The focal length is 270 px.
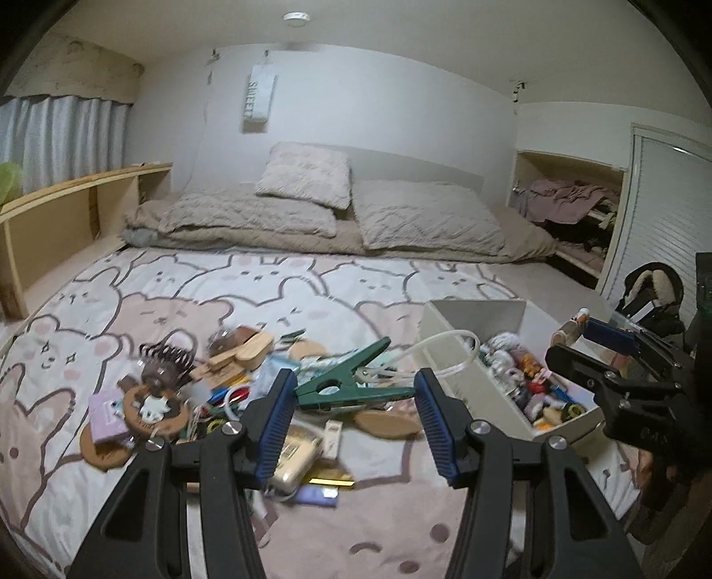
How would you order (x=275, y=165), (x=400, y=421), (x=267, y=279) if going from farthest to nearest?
1. (x=275, y=165)
2. (x=267, y=279)
3. (x=400, y=421)

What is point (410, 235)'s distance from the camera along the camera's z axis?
1008mm

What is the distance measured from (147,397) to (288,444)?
204mm

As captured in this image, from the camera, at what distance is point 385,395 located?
11.1 cm

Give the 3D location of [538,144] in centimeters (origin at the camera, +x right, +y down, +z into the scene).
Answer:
(106.6, -92.6, 109.8)

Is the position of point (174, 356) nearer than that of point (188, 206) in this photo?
Yes

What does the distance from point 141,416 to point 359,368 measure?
1.006 feet

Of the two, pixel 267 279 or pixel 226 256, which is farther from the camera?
pixel 226 256

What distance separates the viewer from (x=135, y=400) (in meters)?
0.256

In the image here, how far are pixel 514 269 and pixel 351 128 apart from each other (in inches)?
39.66

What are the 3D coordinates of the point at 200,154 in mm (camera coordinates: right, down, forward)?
(-761, -753, 1054)

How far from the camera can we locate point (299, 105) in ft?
3.405

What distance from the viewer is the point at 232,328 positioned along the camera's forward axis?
0.520 m

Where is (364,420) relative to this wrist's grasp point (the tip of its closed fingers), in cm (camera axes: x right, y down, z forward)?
(1.5, 11.6, 20.8)

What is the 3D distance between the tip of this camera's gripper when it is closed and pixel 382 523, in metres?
0.219

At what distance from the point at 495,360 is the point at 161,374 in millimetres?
552

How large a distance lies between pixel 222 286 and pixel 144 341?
0.907 ft

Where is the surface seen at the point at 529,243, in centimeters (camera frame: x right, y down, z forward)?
(85.7, -30.2, 110.6)

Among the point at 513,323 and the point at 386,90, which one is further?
the point at 386,90

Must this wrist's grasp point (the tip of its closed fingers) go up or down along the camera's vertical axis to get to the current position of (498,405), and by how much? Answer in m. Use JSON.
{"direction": "down", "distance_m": 0.076}

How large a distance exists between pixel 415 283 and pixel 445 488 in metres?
0.619

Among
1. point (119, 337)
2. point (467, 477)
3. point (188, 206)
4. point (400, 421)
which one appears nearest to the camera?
point (467, 477)

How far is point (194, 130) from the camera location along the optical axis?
38.63 inches

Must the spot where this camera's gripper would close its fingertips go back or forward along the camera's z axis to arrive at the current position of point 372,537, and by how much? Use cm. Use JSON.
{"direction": "forward", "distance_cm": 7.6}

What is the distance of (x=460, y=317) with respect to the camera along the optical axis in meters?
0.491

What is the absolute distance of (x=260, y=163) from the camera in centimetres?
115.0

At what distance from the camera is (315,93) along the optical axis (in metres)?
1.017
